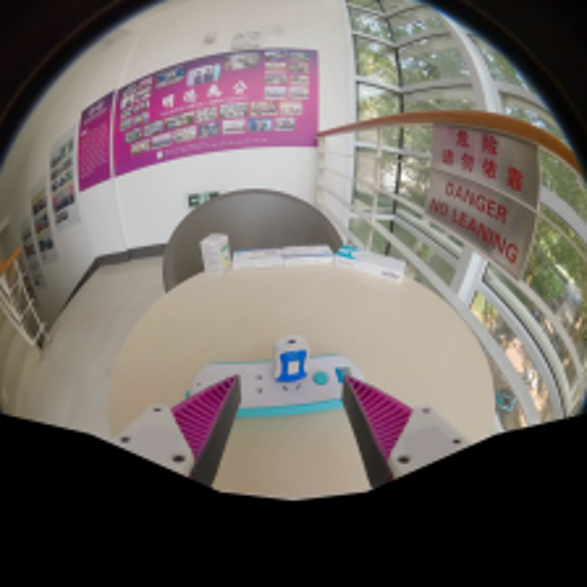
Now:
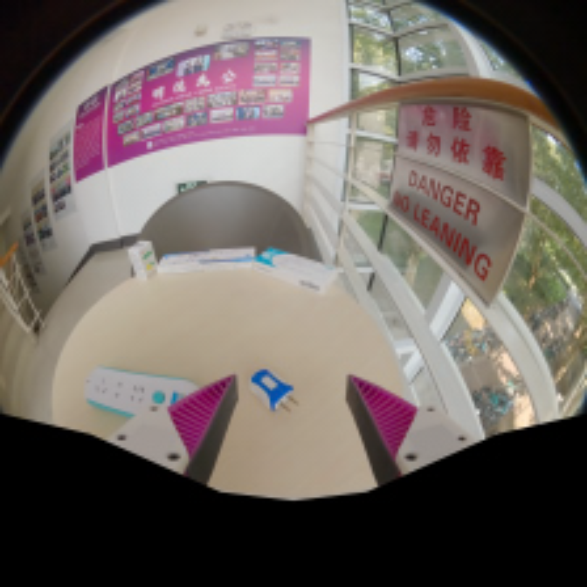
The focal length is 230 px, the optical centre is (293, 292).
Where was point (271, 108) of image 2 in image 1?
[282, 121]
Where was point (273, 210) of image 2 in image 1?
[306, 218]
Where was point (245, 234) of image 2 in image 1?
[278, 240]
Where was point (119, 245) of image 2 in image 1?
[126, 258]
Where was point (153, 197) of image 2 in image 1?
[163, 209]
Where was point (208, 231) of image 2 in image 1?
[242, 238]
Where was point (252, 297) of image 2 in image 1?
[346, 285]
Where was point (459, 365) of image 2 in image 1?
hidden
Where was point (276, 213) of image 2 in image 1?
[308, 220]
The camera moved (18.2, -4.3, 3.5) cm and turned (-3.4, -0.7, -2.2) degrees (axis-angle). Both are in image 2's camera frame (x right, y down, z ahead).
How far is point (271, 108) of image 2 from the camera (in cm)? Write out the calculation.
Same point in image 1: (282, 121)
Lens distortion: too large to triangulate
Estimated depth ≈ 157.4 cm
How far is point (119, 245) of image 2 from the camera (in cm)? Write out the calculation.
Same point in image 1: (126, 258)
Lens distortion: too large to triangulate
Estimated depth ≈ 222.0 cm
